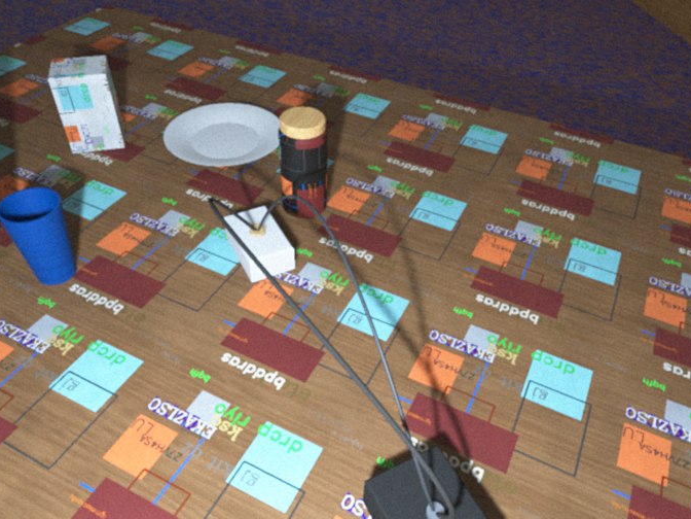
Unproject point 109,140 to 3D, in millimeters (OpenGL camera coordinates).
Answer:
(-370, 187, -936)

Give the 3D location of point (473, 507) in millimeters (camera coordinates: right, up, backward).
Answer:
(108, -209, -497)

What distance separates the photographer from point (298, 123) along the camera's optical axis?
74.5 cm

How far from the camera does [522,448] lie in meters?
0.58

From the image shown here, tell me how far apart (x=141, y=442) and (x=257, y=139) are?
0.55 meters

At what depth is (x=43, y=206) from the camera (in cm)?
71.0

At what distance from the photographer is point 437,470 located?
520mm

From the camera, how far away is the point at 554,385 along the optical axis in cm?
64.1

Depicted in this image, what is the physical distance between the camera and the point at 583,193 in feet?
2.96

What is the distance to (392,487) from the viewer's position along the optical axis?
508 millimetres

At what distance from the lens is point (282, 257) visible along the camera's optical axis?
73.7 centimetres

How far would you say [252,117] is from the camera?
3.313ft

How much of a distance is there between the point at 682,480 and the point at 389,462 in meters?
0.28

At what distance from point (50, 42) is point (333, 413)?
1040 millimetres

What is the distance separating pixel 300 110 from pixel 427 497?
0.50 meters

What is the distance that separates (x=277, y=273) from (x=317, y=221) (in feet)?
0.39

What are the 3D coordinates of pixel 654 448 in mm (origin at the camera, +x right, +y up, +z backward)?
(312, -190, -589)
